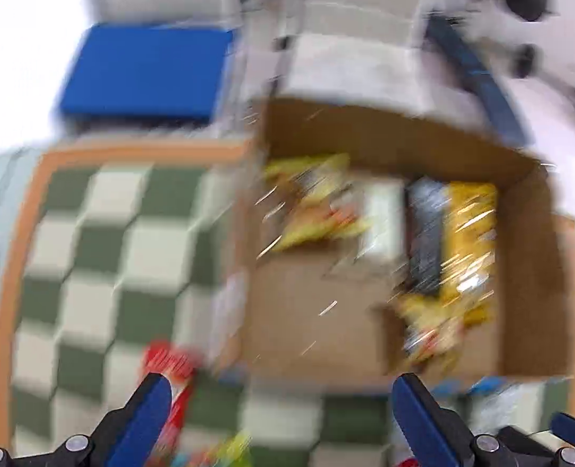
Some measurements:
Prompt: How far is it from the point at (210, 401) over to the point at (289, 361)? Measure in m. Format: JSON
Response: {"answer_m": 0.093}

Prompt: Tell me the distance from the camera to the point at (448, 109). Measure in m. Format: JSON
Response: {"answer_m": 1.563}

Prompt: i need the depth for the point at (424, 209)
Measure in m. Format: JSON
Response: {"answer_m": 0.337}

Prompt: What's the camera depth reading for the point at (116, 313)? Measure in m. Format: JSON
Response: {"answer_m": 0.323}

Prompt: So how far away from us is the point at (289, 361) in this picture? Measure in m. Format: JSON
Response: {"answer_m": 0.310}

